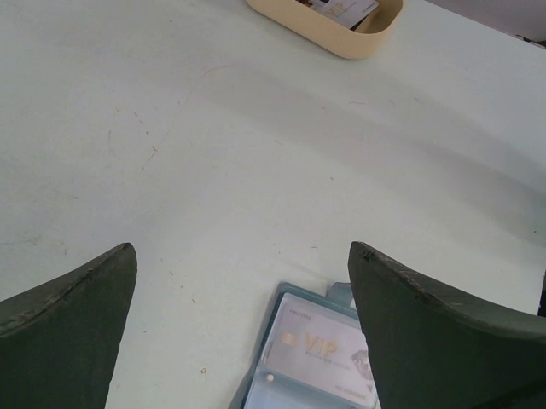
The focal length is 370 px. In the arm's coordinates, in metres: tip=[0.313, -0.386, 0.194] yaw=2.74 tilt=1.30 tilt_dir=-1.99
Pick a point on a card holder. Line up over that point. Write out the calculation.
Card holder: at (270, 375)
Where the gripper would land: (231, 311)
Offset right in the picture ≈ 0.032 m
Offset up in the picture ≈ -0.050 m
Picture right, in the arm's axes = (cos(yaw), sin(yaw)) = (cos(2.74), sin(2.74)) = (-0.920, 0.391)
Picture up, in the arm's axes = (-sin(yaw), cos(yaw)) = (-0.391, -0.920)
Move = offset right × picture right + offset up × picture up = 0.032 × (-0.920, 0.391) + (-0.050) × (-0.391, -0.920) = (-0.010, 0.059) m
New position = tip + move = (0.313, -0.386) + (-0.010, 0.059) = (0.303, -0.327) m
Length of the move = √((-0.010)² + 0.059²) = 0.060 m
Lined up to begin with (within 0.02 m)? 0.060 ≥ 0.02, so no
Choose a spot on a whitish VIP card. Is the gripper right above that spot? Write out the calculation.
Whitish VIP card: at (317, 345)
Where the gripper would land: (231, 311)
Offset right in the picture ≈ 0.071 m
Offset up in the picture ≈ -0.029 m
Picture right, in the arm's axes = (cos(yaw), sin(yaw)) = (cos(2.74), sin(2.74)) = (-0.920, 0.391)
Picture up, in the arm's axes = (-sin(yaw), cos(yaw)) = (-0.391, -0.920)
Move = offset right × picture right + offset up × picture up = 0.071 × (-0.920, 0.391) + (-0.029) × (-0.391, -0.920) = (-0.054, 0.054) m
New position = tip + move = (0.313, -0.386) + (-0.054, 0.054) = (0.259, -0.332) m
Length of the move = √((-0.054)² + 0.054²) = 0.076 m
Lined up (within 0.02 m)? 0.076 ≥ 0.02, so no
